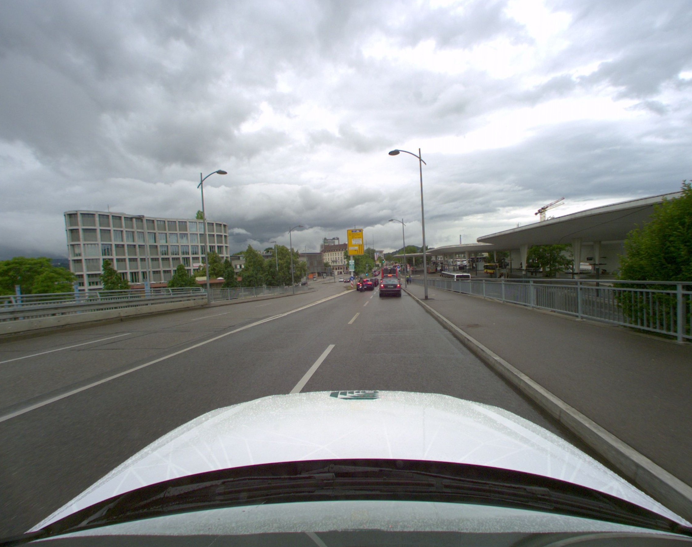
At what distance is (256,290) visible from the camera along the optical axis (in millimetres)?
30964

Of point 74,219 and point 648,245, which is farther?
point 74,219

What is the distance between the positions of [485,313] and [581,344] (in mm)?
4365

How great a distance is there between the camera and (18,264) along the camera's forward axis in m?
45.9

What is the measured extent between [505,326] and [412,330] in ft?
7.62

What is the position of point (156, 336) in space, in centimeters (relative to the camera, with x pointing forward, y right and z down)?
(822, -520, 171)

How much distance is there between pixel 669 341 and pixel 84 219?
97462mm

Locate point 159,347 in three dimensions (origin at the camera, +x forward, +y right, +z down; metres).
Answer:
(6.87, -4.27, 1.67)

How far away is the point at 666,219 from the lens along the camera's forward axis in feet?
17.3

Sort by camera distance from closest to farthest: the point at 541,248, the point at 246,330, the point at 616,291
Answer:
the point at 616,291, the point at 246,330, the point at 541,248

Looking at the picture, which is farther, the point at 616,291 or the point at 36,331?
the point at 36,331

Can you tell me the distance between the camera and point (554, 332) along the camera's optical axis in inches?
242

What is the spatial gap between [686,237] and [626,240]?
133 centimetres

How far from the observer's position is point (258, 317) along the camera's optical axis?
464 inches

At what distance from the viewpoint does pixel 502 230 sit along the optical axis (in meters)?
25.8

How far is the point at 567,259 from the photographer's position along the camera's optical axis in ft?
140

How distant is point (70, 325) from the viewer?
424 inches

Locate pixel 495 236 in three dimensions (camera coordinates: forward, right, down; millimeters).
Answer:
(27042, 13699, -3335)

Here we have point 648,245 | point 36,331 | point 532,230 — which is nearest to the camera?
point 648,245

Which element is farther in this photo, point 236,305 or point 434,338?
point 236,305

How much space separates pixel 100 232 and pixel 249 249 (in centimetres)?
3654

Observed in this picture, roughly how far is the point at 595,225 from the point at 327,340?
17.1 meters

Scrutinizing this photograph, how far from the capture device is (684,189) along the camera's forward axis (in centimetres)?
477
